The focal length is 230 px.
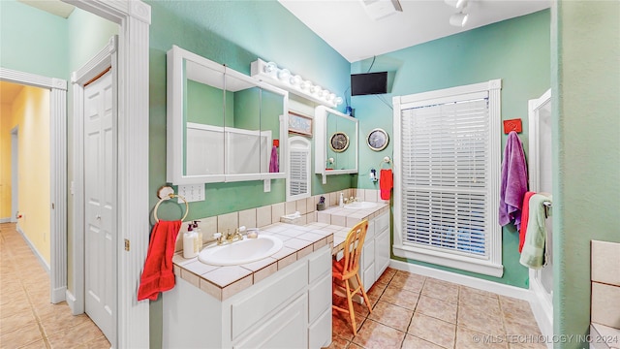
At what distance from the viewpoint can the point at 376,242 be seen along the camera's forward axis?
255 cm

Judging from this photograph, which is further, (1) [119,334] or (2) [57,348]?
(2) [57,348]

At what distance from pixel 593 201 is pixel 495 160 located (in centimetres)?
184

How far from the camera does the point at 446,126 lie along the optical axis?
2707 mm

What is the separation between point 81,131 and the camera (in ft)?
6.45

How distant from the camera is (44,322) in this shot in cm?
194

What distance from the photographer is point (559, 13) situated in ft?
2.92

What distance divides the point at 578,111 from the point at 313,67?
2.20 meters

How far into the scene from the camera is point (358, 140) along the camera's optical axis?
3270 millimetres

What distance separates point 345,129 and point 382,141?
52 cm

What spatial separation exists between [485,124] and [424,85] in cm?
80

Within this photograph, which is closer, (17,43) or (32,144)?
(17,43)

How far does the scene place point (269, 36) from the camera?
2061 mm

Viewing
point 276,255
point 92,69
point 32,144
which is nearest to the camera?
point 276,255

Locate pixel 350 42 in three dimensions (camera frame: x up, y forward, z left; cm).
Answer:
(159, 283, -48)

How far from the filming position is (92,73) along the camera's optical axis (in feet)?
5.65

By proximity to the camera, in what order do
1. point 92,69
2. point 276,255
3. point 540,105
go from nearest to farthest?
point 276,255, point 92,69, point 540,105

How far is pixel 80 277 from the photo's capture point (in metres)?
2.01

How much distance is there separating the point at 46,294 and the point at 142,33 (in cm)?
282

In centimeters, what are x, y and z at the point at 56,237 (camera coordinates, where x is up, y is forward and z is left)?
(-57, 212, 228)

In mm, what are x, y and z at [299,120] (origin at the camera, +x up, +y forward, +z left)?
(544, 2373, 103)

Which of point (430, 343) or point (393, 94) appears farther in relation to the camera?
point (393, 94)

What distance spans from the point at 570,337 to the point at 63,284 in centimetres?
356
